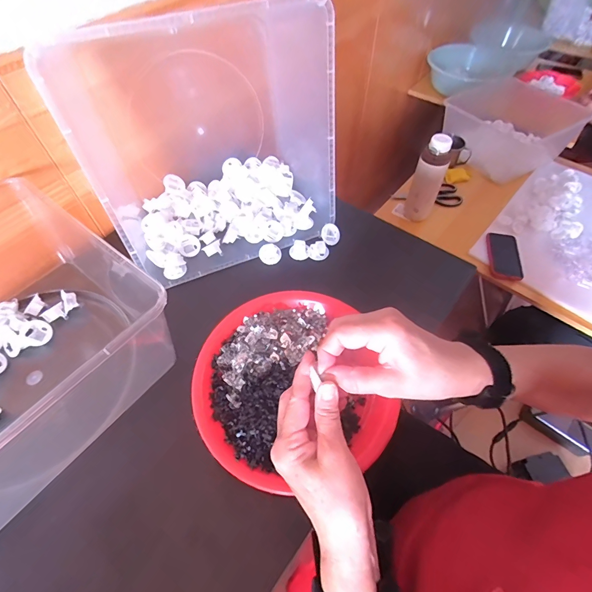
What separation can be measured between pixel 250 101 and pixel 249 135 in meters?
0.051

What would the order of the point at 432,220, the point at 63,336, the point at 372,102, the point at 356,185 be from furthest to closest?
the point at 356,185 → the point at 372,102 → the point at 432,220 → the point at 63,336

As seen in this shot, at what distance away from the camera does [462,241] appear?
0.899 metres

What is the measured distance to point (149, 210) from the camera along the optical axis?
0.535m

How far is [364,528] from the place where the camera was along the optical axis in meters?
0.249

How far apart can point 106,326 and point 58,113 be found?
256 mm

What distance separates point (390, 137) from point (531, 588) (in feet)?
4.565

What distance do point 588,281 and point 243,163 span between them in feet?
2.717

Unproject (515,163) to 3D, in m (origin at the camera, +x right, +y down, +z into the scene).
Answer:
(0.711, -0.430, 1.114)

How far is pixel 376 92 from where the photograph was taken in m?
1.171

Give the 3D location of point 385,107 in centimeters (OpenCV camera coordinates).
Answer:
(33.2, -69.6, 126.1)

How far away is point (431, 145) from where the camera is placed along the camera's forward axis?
0.774 metres

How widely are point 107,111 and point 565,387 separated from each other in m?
0.619

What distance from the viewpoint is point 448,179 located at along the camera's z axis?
1029 millimetres

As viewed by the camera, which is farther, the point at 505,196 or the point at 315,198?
the point at 505,196

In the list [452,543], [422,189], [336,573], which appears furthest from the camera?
[422,189]

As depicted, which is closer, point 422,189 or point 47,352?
point 47,352

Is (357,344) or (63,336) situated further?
(63,336)

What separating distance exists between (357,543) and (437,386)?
0.129m

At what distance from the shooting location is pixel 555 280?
2.667 feet

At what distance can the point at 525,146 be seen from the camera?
40.94 inches

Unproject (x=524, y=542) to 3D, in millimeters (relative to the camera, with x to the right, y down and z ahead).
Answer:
(174, 188, 266)

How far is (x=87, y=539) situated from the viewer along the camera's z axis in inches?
12.56
